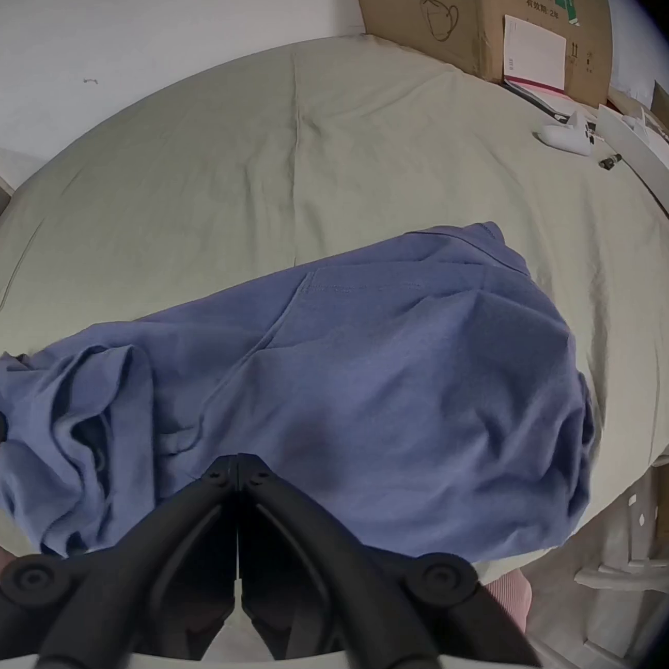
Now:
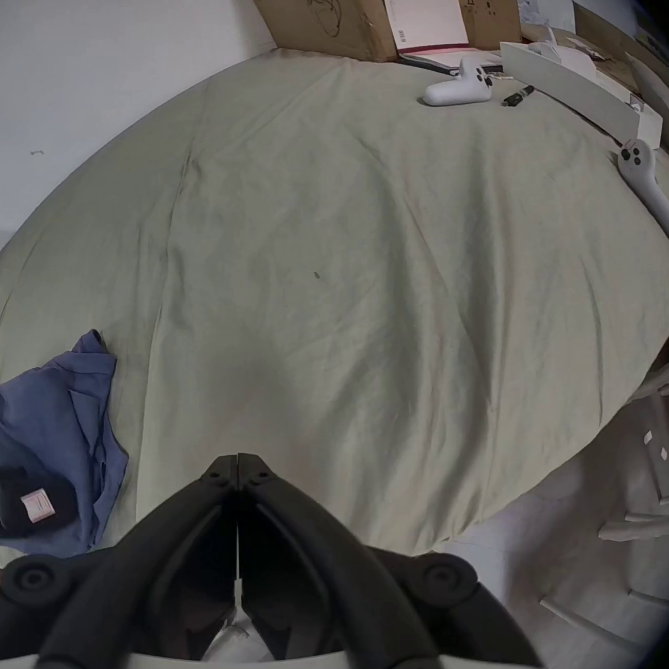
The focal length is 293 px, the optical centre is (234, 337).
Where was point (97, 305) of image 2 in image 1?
[184, 246]
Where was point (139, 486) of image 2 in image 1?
hidden
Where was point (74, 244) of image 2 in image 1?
[139, 175]
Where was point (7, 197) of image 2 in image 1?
[47, 124]
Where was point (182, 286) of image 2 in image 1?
[320, 247]
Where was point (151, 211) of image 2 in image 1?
[255, 156]
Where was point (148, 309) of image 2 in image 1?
[271, 264]
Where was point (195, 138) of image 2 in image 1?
[297, 96]
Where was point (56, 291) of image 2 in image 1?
[113, 222]
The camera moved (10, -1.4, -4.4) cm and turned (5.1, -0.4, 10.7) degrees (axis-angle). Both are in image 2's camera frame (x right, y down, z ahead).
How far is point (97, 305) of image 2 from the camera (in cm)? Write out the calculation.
Same point in image 1: (184, 246)
Lens distortion: too large to triangulate
Depth by eye ≈ 31.3 cm
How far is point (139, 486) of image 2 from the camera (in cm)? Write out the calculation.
Same point in image 1: hidden, so can't triangulate
Depth by eye ≈ 18.7 cm
